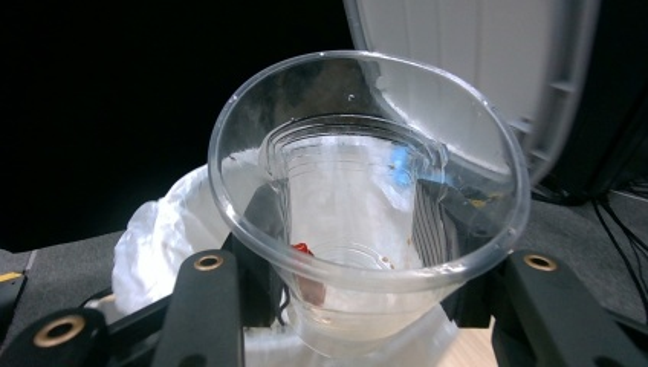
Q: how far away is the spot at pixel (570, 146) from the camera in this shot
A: 1437 mm
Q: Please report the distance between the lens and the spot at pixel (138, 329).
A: 64 mm
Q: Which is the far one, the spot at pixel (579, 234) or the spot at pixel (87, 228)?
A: the spot at pixel (579, 234)
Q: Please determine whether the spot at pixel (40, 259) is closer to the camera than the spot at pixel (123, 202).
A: no
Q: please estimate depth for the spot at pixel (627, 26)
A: 1097 mm
